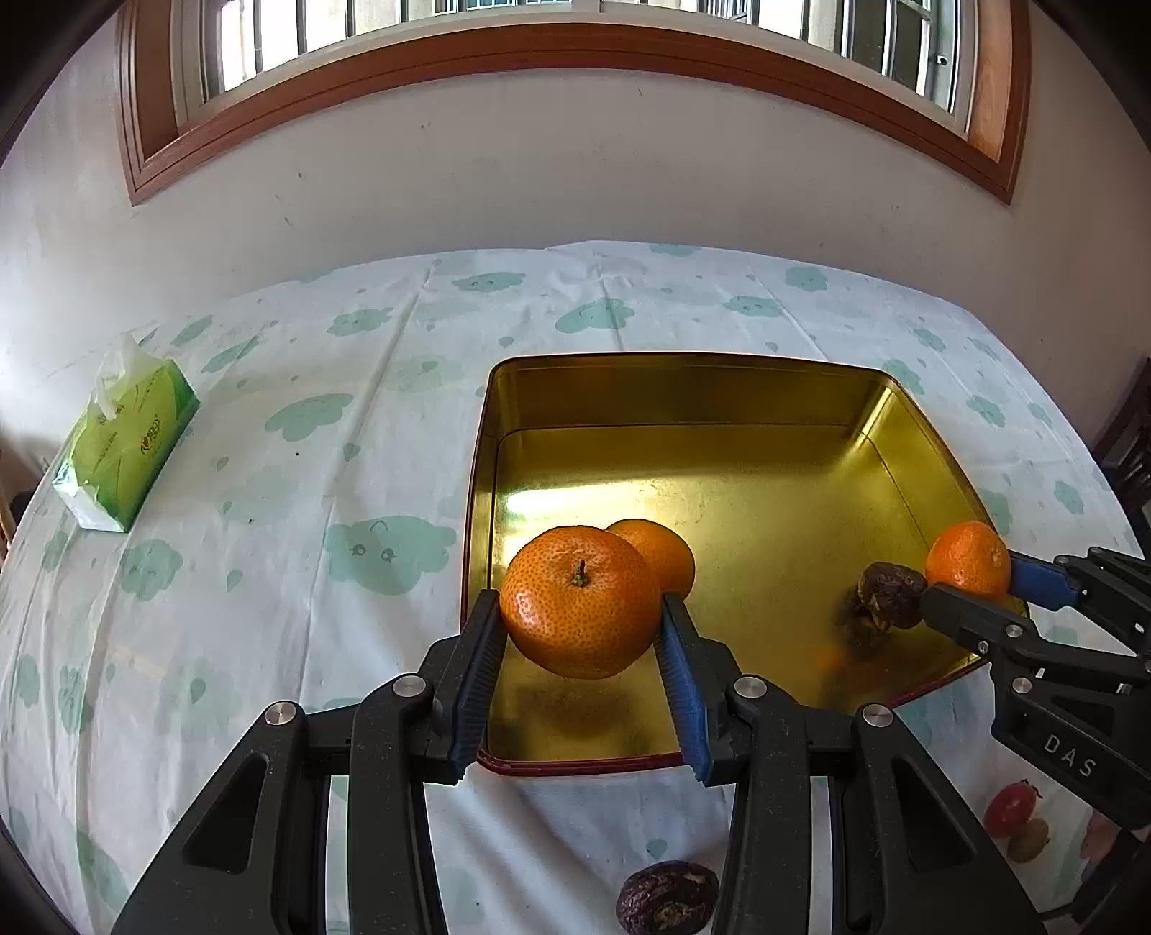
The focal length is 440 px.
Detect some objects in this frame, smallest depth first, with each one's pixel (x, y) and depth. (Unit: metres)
dark brown dried fruit: [890, 594], 0.156 m
gold metal tray: [783, 480], 0.225 m

